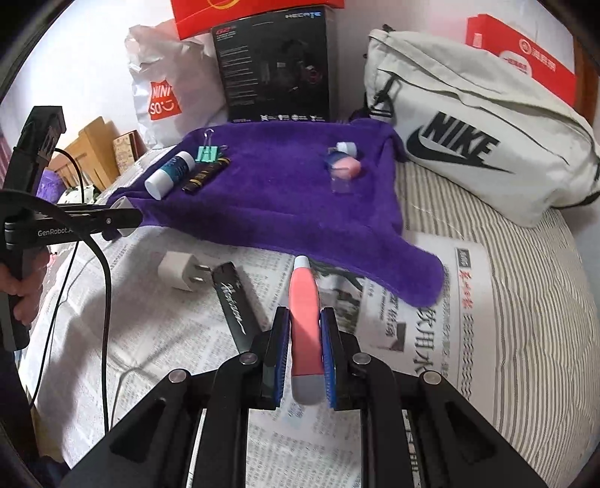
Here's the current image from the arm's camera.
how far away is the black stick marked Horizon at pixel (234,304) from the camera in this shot 15.9cm
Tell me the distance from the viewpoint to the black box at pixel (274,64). 29.3cm
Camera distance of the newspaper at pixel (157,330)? 15.6cm
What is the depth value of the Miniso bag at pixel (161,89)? 28.3cm
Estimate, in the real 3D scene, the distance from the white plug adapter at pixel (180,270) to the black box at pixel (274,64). 36.5cm
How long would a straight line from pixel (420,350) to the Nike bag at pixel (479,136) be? 23.2cm
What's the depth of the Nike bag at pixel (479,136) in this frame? 17.7cm
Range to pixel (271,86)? 33.0cm
